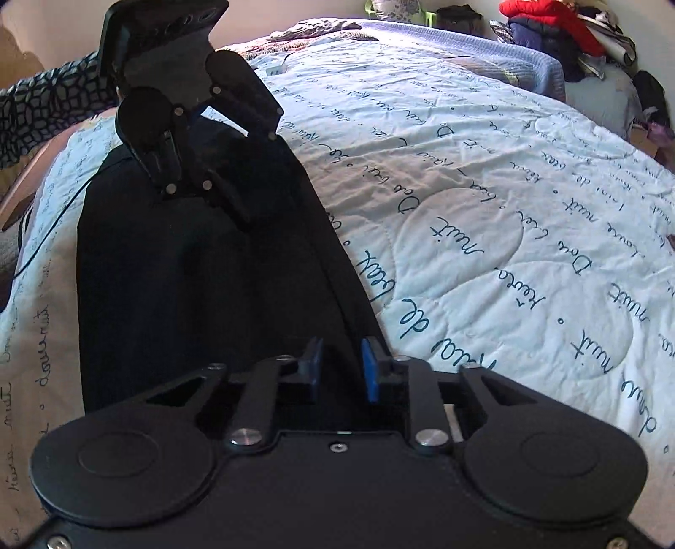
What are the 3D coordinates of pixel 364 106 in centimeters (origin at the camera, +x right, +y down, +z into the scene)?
(3.5, -23.0, 38.5)

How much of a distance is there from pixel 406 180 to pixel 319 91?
304 millimetres

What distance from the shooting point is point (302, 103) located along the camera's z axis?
0.415 metres

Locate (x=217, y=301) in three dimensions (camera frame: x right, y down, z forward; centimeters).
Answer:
(-7.2, 1.6, 17.8)

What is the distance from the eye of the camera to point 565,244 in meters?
0.194

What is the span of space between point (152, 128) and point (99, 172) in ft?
0.871

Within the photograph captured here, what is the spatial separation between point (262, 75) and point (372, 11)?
2.085 metres

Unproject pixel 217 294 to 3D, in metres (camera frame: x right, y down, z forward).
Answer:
(-0.074, 0.012, 0.181)

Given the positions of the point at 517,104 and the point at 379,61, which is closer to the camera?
the point at 517,104

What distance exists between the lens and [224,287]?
18.6 cm

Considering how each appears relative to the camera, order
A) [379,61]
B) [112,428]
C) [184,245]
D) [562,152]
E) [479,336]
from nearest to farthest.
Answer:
[112,428]
[479,336]
[184,245]
[562,152]
[379,61]

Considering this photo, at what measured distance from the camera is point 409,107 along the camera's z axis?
376 mm

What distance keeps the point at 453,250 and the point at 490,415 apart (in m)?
0.157

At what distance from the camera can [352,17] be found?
6.245ft

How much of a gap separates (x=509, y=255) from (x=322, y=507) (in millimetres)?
203

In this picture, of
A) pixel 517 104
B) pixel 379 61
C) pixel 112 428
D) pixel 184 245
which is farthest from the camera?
pixel 379 61

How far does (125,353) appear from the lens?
14.7 centimetres

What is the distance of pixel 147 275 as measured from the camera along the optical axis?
0.617 ft

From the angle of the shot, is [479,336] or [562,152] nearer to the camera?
[479,336]

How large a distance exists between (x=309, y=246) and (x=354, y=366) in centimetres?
9.3

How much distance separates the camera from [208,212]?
0.803 feet

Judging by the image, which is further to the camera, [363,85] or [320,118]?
[363,85]

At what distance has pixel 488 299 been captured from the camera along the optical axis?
0.570 ft
